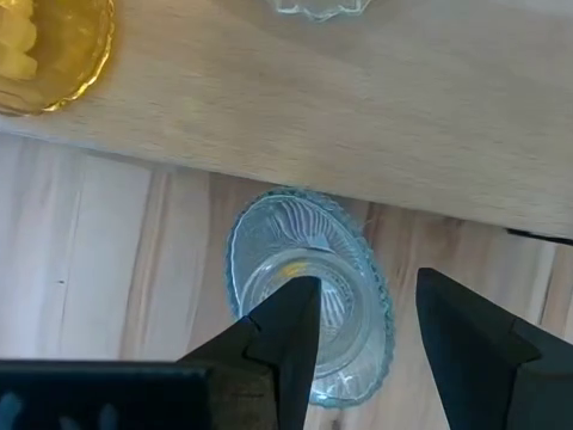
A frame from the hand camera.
Do we move right or left to line up with the stray amber vase?
Pretty sure it's left.

Please estimate how far the stray amber vase lies ahead of the gripper tips along its pointing axis. (in centimetres)
Approximately 4.0cm.

From the hand camera, give the stray amber vase's vertical offset from the gripper centerline. (in centimetres)
It's 6.6cm up.

